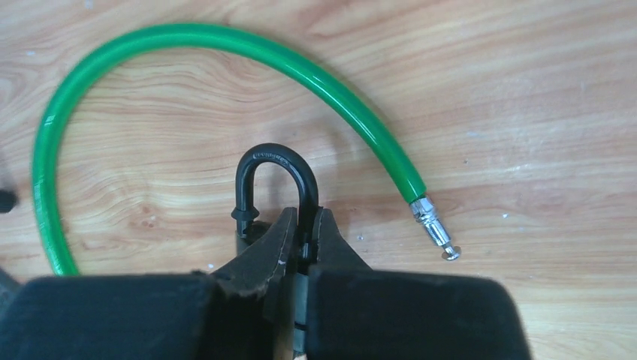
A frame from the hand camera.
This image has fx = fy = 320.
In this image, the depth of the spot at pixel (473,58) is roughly 13.3 centimetres.
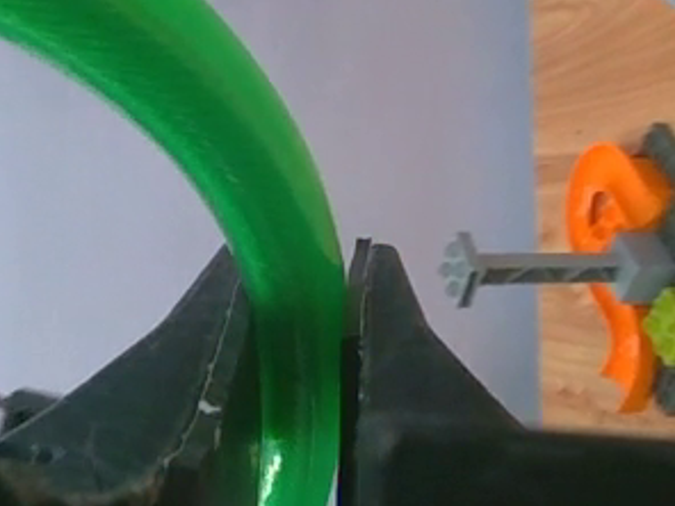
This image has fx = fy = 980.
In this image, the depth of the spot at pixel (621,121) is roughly 65.6 centimetres.
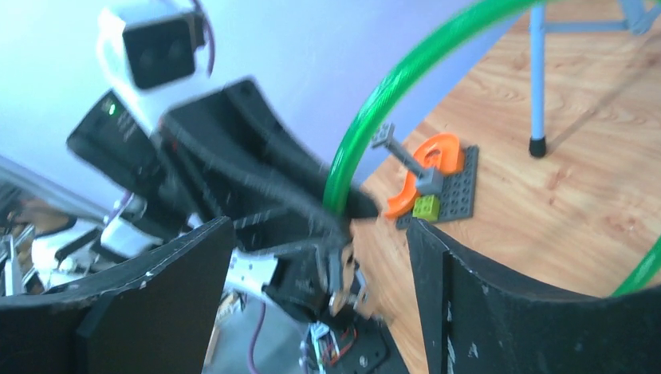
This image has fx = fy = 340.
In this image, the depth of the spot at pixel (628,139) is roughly 37.1 centimetres.
